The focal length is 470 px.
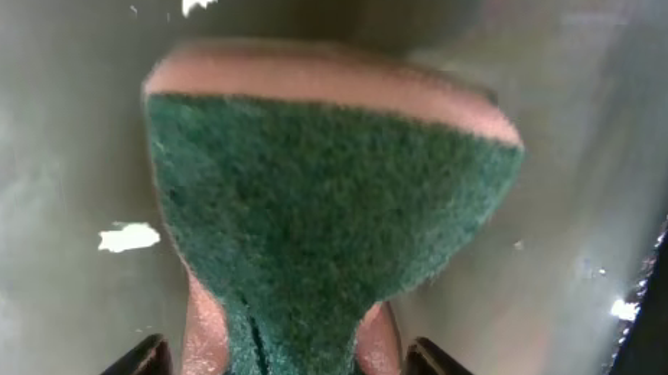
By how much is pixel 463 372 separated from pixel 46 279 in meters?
0.09

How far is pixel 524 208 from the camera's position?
10.2cm

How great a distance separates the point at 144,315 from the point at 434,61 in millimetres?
84

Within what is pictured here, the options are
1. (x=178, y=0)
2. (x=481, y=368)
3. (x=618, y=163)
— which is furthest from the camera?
(x=481, y=368)

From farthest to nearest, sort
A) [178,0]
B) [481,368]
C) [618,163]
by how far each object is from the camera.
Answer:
[481,368] > [618,163] > [178,0]

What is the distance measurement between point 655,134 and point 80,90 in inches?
4.28

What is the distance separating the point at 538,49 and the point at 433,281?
0.05 meters

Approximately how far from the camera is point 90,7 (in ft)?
0.24

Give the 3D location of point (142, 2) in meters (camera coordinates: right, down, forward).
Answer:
(-0.032, -0.031, 0.075)

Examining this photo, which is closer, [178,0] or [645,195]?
[178,0]

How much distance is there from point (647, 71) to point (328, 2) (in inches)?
2.33

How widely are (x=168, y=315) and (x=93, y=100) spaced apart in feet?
0.17

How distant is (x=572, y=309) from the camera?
4.59 inches

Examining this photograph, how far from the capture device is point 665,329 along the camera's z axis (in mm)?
109

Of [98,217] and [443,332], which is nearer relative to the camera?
[98,217]

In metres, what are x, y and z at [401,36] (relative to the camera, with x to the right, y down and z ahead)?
(0.011, -0.026, 0.082)

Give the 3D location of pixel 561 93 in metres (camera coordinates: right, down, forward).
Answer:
(0.041, -0.017, 0.090)

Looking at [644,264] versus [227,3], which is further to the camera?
[644,264]

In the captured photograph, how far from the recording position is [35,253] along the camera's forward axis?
9.5 cm

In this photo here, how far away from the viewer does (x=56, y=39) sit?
75mm

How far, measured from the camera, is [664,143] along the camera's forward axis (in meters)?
0.10

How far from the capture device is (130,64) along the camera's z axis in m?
0.08

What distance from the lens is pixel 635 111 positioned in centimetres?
9.3
